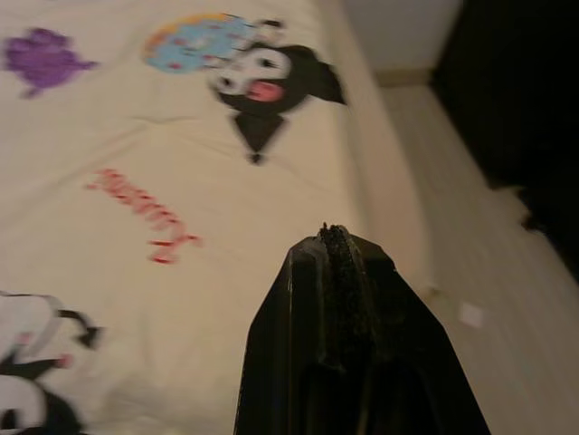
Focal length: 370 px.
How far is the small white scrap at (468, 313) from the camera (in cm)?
79.9
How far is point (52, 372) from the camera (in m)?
0.300
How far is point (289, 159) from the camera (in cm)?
40.7
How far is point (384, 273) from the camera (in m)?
0.079
